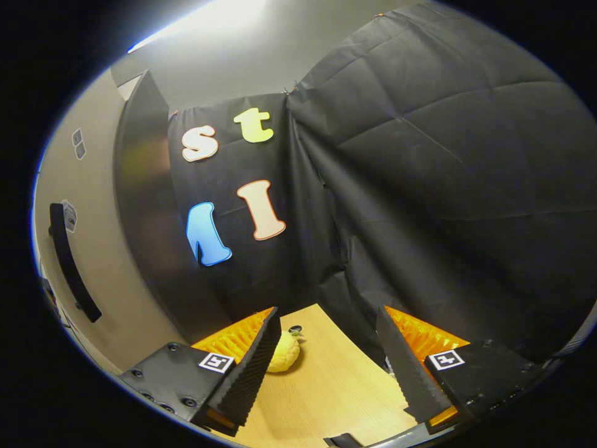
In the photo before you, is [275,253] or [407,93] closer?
[407,93]

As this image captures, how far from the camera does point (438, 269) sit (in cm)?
49.1

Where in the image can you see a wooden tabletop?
(333,386)

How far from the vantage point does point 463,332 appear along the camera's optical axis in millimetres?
380

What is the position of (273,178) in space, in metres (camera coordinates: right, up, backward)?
(-0.132, 0.267, -1.003)

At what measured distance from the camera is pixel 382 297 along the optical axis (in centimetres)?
73.7

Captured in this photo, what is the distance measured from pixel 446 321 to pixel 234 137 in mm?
1322

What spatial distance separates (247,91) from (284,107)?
1.020 ft

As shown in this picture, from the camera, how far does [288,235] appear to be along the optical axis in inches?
39.25

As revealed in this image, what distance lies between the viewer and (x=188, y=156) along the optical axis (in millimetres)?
843

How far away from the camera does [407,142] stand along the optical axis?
0.46 metres

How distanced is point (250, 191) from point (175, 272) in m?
0.63

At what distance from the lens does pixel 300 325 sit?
2.270ft

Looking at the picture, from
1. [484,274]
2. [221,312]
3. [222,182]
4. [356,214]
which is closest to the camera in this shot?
[484,274]

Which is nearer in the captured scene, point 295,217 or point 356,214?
point 356,214

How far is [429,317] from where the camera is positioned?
1.666 ft

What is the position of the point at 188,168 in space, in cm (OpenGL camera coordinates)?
(-55.2, 30.3, -83.8)

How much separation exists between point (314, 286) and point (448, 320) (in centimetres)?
69.3
